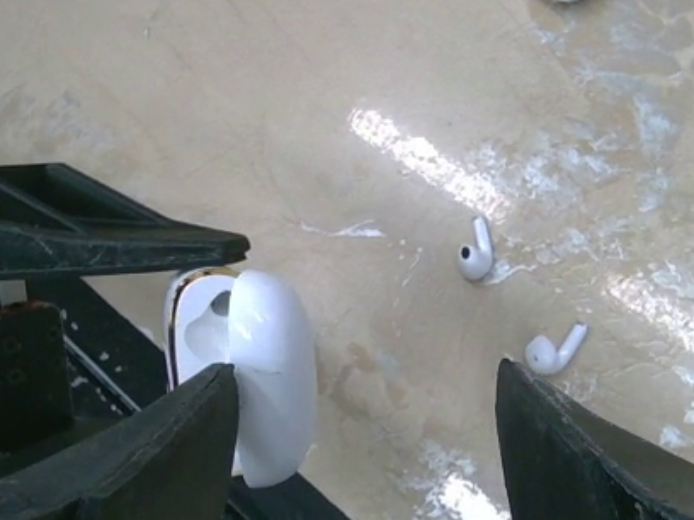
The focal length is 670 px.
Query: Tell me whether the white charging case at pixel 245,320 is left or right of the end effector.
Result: Left
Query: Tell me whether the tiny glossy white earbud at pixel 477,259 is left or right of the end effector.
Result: Right
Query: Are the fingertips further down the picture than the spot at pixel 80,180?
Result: Yes
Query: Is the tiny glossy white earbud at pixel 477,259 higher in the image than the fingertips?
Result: Yes
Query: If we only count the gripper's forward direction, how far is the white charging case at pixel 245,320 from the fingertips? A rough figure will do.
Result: 0.01 m
